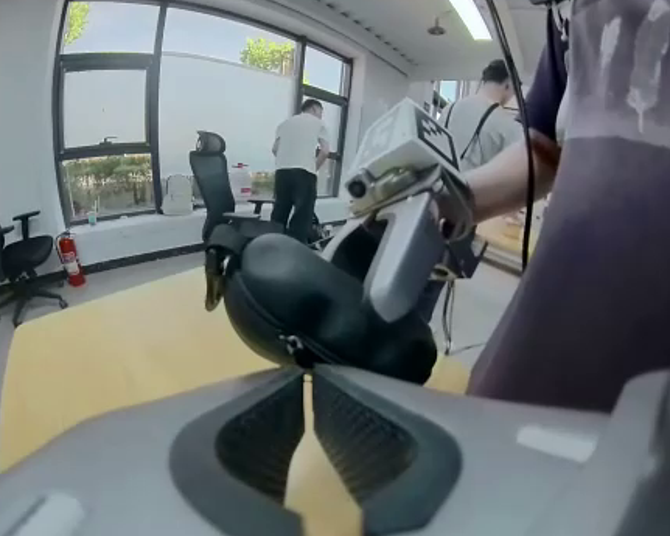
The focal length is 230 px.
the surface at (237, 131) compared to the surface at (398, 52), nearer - The surface at (237, 131).
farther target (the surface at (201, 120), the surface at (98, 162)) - The surface at (201, 120).
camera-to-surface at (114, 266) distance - 5.2 feet.
